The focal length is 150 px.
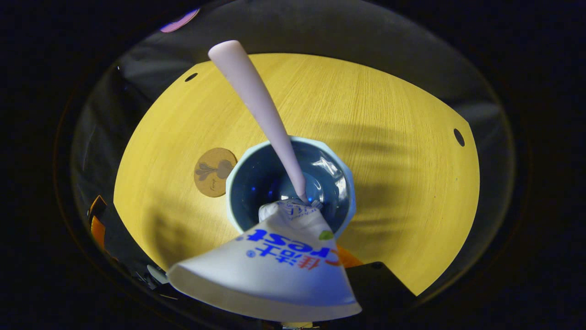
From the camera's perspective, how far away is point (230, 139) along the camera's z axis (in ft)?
0.69

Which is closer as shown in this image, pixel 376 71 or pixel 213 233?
pixel 213 233

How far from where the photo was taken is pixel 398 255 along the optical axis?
0.486 ft

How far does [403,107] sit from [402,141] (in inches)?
3.94

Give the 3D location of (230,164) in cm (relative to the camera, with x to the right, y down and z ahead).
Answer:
(-9.1, -0.7, 19.9)

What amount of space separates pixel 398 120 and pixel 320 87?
0.16 metres

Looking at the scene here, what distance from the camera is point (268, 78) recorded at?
0.24 m

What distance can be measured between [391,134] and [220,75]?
0.40m

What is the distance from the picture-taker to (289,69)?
0.24 metres

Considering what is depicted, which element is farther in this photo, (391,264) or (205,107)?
(205,107)

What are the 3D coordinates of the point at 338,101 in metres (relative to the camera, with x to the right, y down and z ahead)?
(0.074, -0.126, 0.214)

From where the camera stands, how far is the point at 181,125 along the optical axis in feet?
0.76

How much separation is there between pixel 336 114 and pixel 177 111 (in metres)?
0.36

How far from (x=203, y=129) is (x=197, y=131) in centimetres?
1.6

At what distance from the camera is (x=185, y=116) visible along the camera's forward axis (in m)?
0.24

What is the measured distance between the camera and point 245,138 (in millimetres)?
209

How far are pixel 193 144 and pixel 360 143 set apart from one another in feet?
0.90

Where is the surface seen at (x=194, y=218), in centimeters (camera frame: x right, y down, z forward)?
(-16.0, 9.1, 18.6)

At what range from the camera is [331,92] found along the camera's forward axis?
0.724 feet

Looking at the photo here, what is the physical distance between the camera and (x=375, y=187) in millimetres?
179

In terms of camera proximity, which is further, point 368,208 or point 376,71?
point 376,71
